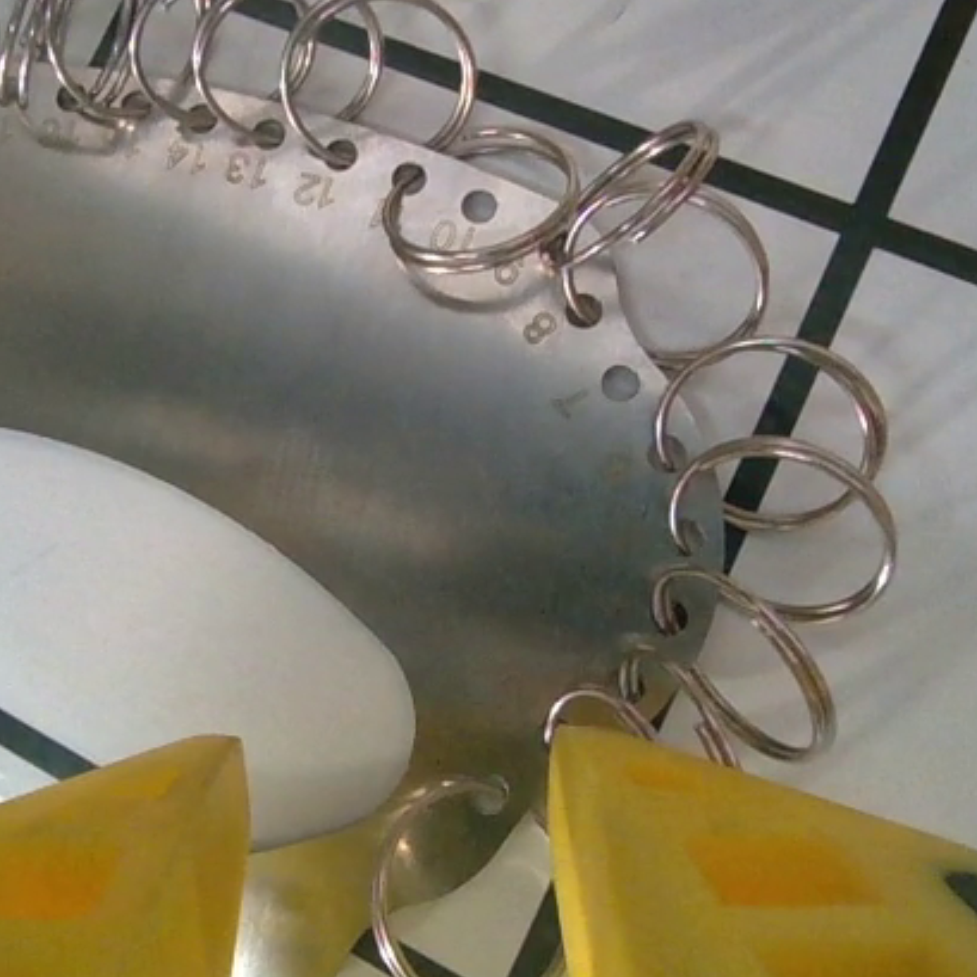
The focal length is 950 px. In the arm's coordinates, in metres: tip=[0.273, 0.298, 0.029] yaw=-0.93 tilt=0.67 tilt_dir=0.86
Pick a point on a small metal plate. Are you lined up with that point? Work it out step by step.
Small metal plate: pixel (177, 304)
Going straight down, the gripper lands at: (420, 756)
Error right in the picture ≈ -0.030 m
Error up in the picture ≈ 0.056 m
Picture right, in the arm's axes = (cos(yaw), sin(yaw)) = (cos(-0.93), sin(-0.93)) = (0.598, -0.802)
Picture up, in the arm's axes = (-sin(yaw), cos(yaw)) = (0.802, 0.598)
Move = error right × picture right + error up × picture up = -0.030 × (0.598, -0.802) + 0.056 × (0.802, 0.598) = (0.027, 0.058) m
Goal = tip + move = (0.273, 0.298) + (0.027, 0.058) = (0.300, 0.356) m
Length of the move = √(0.027² + 0.058²) = 0.064 m
Lined up (within 0.02 m)? 0.064 ≥ 0.02, so no
